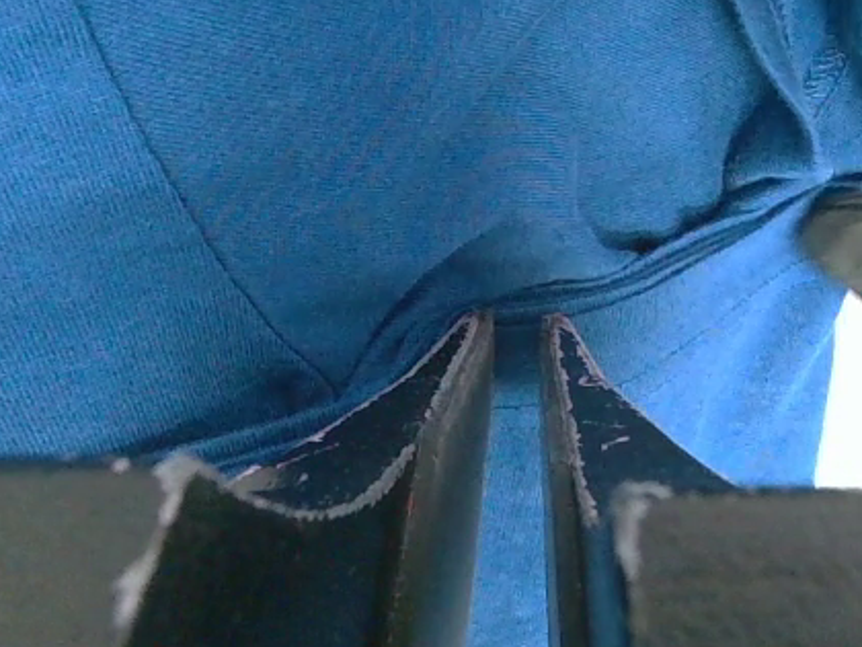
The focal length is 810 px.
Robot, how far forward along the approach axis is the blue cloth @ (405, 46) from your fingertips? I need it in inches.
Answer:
Estimated 0.6 inches.
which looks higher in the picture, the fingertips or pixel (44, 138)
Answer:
In the picture, pixel (44, 138) appears higher than the fingertips.
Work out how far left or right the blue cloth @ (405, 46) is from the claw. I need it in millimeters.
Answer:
Approximately 15 millimeters to the left.
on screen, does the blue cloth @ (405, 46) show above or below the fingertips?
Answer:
In the image, the blue cloth @ (405, 46) is above the fingertips.
